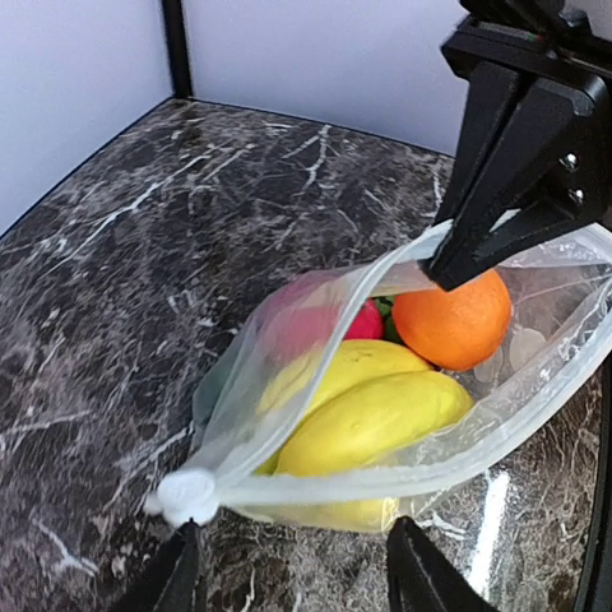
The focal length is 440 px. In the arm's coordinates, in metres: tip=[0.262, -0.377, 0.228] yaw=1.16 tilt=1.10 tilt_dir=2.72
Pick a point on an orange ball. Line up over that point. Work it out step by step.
Orange ball: pixel (451, 319)
Where the gripper would land: (293, 585)
Offset right in the image ≈ 0.089 m
Offset up in the image ≈ 0.125 m
Image right, in the arm's axes = (cos(yaw), sin(yaw)) = (cos(1.16), sin(1.16)) = (0.399, 0.917)
Image up, in the arm's axes = (-sin(yaw), cos(yaw)) = (-0.917, 0.399)
Move = offset right × image right + offset up × image up = 0.089 × (0.399, 0.917) + 0.125 × (-0.917, 0.399) = (-0.079, 0.131) m
Target = tip + move = (0.262, -0.377) + (-0.079, 0.131) = (0.183, -0.246) m
Distance to move = √((-0.079)² + 0.131²) = 0.153 m
Lined up already (within 0.02 m)? 0.153 ≥ 0.02, so no
